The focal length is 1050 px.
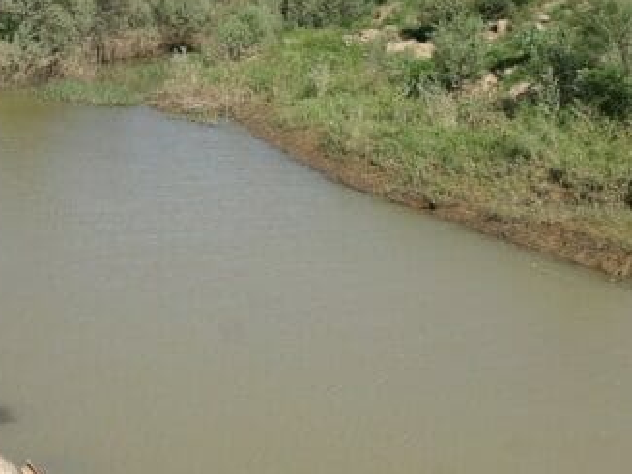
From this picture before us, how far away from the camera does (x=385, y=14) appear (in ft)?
145

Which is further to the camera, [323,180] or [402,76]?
[402,76]

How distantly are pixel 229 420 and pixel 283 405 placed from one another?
2.13 feet

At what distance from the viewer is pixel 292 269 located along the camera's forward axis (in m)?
14.6

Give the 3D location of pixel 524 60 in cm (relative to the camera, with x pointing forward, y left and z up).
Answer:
(2725, -532, 446)

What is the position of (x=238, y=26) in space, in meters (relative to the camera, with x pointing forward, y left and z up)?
(36.38, 2.65, 7.17)

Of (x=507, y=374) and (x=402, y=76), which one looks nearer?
(x=507, y=374)

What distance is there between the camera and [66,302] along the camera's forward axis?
1263 centimetres

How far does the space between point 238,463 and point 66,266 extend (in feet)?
19.8

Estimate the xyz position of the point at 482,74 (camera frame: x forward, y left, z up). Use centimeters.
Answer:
(2676, -416, 405)

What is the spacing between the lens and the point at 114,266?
14.2 m

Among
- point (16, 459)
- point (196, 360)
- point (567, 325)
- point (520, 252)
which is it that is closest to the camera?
point (16, 459)

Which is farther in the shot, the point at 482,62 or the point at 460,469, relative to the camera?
the point at 482,62

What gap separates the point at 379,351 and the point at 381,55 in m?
19.8

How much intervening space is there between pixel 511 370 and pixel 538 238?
5422mm

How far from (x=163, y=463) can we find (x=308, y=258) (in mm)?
6692

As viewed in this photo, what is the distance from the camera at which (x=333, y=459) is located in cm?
922

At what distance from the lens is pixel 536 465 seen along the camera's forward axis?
30.9 feet

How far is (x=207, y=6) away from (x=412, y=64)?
15.3m

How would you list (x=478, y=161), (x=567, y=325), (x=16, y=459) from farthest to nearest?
(x=478, y=161), (x=567, y=325), (x=16, y=459)

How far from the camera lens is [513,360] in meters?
11.8

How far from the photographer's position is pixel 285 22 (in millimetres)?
44825

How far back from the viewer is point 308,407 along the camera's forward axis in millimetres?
10187
